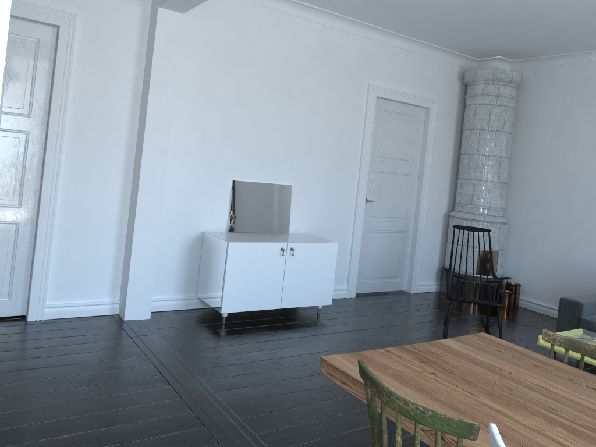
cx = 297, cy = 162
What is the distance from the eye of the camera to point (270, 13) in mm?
5144

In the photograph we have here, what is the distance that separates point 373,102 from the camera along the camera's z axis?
5.93 meters

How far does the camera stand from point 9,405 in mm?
2750

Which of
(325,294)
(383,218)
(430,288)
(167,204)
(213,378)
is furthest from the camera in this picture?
(430,288)

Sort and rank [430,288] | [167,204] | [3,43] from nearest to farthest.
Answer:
[3,43], [167,204], [430,288]

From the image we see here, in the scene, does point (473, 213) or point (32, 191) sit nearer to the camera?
point (32, 191)

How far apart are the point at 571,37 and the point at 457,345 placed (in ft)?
14.2

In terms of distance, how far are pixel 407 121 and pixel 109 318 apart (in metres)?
4.02

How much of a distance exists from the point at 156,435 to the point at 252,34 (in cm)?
360

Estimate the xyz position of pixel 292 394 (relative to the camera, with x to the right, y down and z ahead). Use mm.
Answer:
(-35, 1473, 3247)

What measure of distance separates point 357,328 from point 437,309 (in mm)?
1462

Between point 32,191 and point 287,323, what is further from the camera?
point 287,323

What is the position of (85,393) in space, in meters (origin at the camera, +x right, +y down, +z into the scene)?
(-1.24, 1.34, 2.98)

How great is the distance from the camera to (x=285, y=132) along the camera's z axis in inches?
209

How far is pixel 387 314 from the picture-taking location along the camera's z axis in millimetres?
5358

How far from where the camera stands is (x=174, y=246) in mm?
4715

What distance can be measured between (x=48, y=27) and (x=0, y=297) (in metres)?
2.16

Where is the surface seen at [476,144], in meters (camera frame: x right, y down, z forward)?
(2.22, -0.22, 6.39)

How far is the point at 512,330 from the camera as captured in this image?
5252mm

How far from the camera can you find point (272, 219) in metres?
5.24

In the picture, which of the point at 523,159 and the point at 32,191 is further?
the point at 523,159

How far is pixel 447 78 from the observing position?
6.65 m

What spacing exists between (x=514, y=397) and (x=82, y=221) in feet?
11.7
